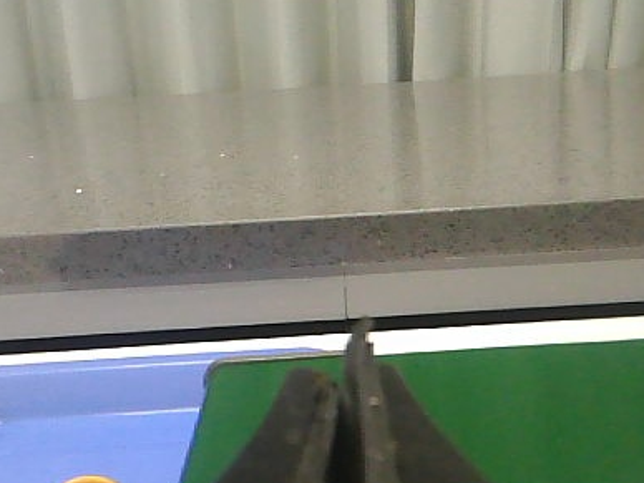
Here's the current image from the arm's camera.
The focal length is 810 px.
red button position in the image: no red button in view
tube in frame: nope
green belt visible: yep
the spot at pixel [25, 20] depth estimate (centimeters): 114.5
